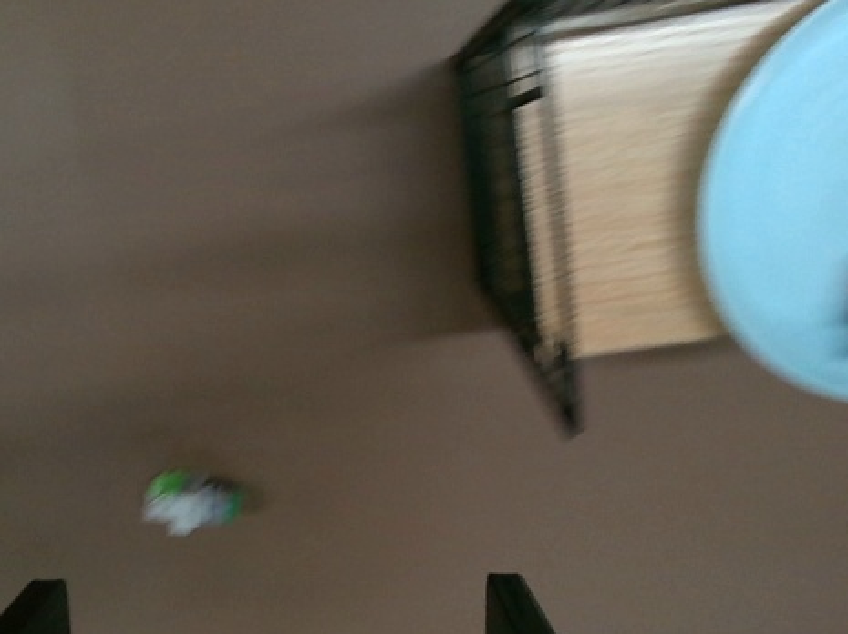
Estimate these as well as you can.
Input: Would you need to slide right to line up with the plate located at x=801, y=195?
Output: yep
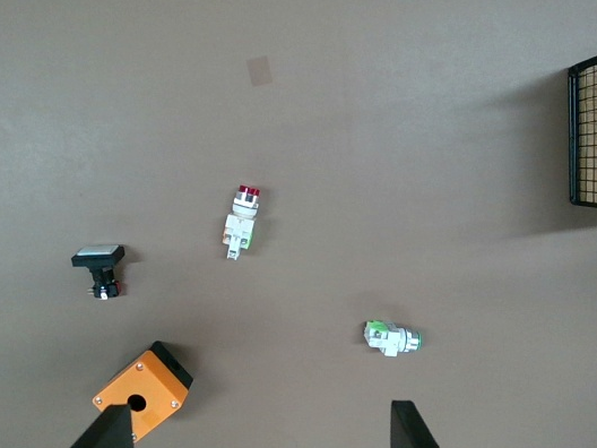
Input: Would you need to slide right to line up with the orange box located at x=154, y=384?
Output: nope
